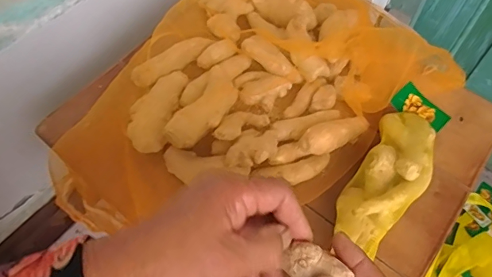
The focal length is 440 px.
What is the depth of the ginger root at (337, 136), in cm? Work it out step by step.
Edges: (298, 143), (368, 125)
Actual span ~ 7.4 cm
Span in the image = sqrt((368 - 298)**2 + (143 - 125)**2) = 72 px
Depth = focal length * actual span / span in the image = 440 * 7.4 / 72 = 45.2 cm
